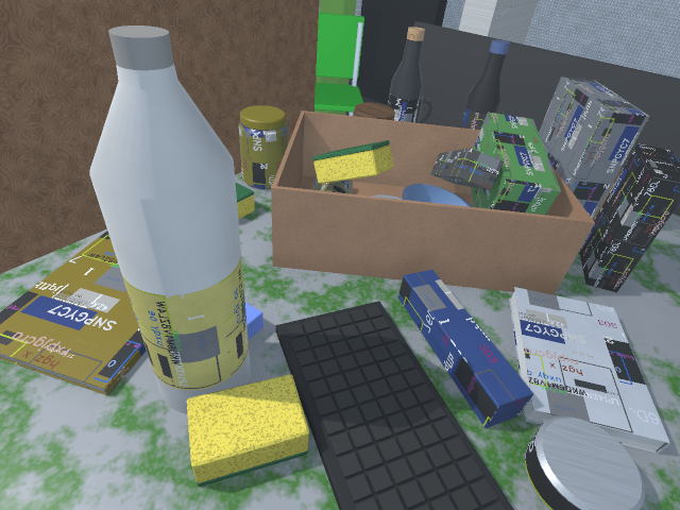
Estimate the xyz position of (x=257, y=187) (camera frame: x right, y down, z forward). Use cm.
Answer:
(-14.0, -11.5, 70.3)

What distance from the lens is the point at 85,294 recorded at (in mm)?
471

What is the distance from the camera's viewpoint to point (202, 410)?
346 millimetres

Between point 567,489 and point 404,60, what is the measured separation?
2.319 feet

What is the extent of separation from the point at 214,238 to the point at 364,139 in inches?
18.94

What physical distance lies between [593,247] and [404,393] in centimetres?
38.6

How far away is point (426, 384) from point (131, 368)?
0.30m

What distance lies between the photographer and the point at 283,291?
0.52 meters

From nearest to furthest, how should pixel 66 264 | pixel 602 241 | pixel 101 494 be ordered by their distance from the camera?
1. pixel 101 494
2. pixel 66 264
3. pixel 602 241

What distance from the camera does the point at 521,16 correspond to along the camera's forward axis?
6.053ft

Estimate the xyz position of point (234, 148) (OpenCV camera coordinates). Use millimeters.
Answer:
(-261, -264, 1020)

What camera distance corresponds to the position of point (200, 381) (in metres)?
0.35

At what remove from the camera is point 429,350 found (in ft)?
1.53

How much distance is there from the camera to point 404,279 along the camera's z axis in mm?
504

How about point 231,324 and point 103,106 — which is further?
point 103,106

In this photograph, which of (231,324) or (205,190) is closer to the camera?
(205,190)

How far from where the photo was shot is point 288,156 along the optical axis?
55.3 centimetres
